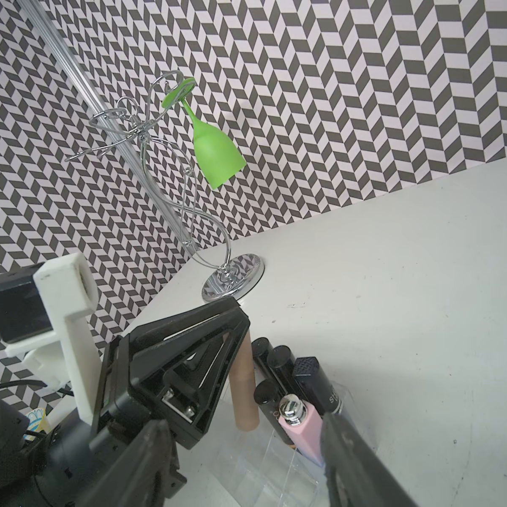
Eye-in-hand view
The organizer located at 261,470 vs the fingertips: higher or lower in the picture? lower
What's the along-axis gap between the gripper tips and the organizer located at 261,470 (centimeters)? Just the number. 9.2
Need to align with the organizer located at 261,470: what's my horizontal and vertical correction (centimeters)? right by 2.8 / down by 18.5
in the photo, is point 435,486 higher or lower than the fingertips lower
